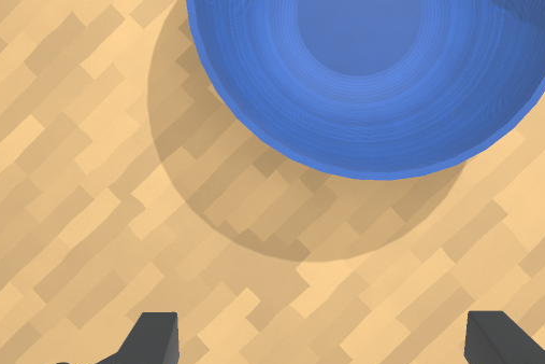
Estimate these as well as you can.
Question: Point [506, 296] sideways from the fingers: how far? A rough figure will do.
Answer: 4 inches right.

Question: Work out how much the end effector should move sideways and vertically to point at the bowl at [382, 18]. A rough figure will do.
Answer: 2 inches right, 3 inches up.

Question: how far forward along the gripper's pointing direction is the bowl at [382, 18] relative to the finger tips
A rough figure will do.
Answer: 5 inches.

